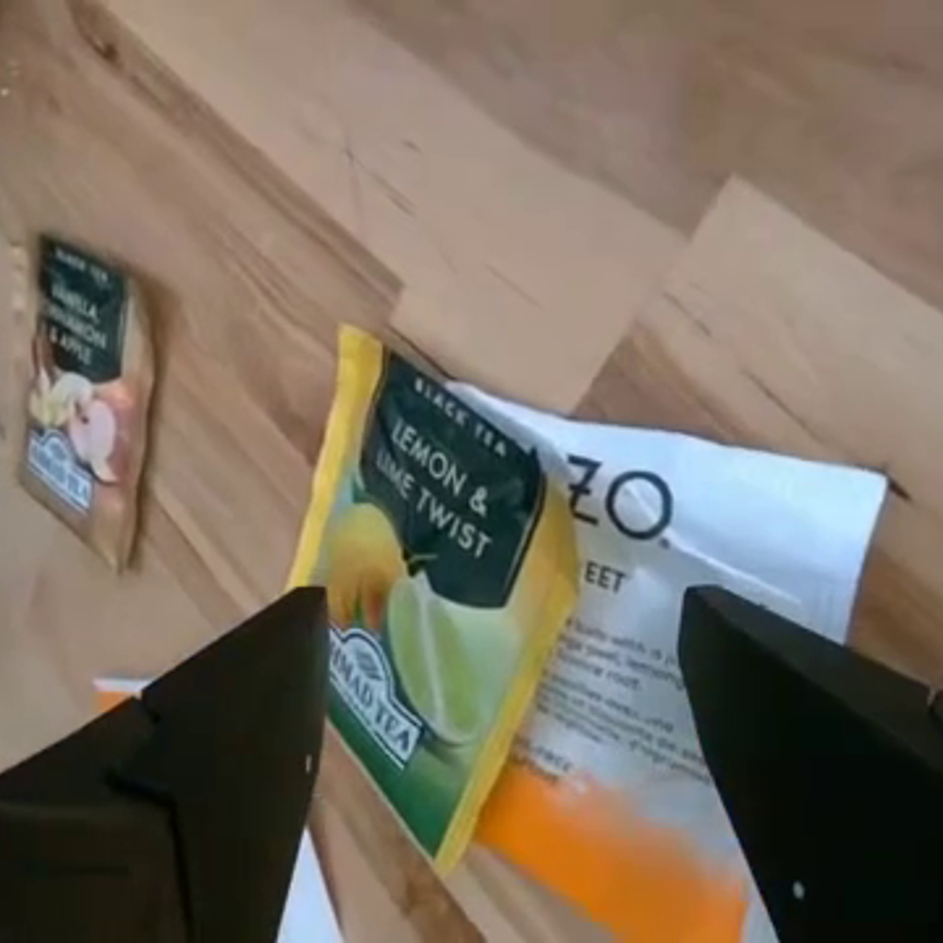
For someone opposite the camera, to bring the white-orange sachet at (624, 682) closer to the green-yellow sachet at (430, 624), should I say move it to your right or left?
Right
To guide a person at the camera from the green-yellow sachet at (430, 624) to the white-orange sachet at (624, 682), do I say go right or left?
Right
